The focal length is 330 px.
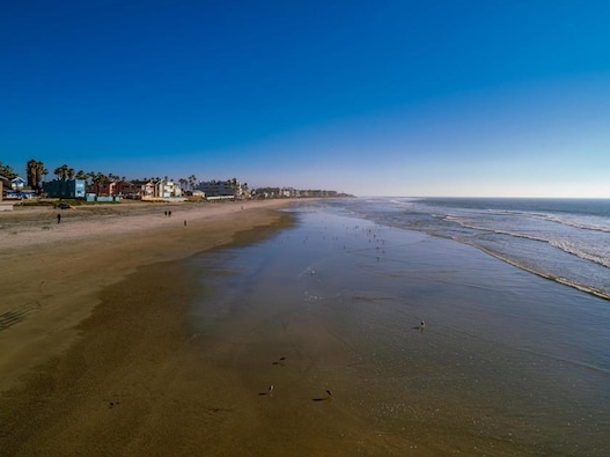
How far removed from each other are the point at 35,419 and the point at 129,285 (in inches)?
332

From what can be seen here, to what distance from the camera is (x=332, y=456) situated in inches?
173

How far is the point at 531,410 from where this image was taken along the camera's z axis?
5.54 meters

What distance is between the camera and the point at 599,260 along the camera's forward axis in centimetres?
1930

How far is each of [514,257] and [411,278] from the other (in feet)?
32.0

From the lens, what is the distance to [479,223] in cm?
4542

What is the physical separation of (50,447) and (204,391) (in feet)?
6.93

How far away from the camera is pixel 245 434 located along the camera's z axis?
187 inches

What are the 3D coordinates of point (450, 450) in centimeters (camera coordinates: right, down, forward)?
(198, 302, 452)

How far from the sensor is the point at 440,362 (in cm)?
713

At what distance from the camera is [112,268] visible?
1529 centimetres

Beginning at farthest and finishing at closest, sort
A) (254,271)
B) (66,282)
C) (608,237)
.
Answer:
(608,237) > (254,271) > (66,282)

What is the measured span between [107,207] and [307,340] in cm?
7276

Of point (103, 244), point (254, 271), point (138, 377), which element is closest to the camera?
point (138, 377)

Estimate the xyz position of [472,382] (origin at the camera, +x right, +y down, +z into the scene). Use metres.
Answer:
(3.20, 2.94, 6.34)

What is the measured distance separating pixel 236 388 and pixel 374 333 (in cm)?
407

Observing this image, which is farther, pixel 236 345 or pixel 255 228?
pixel 255 228

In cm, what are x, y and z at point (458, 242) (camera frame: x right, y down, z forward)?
(1222, 112, 2640)

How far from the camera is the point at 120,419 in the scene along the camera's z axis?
16.0 feet

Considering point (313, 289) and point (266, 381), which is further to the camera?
point (313, 289)

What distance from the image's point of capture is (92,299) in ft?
35.4

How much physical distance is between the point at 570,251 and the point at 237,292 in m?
22.8

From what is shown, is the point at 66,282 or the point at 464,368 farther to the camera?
the point at 66,282
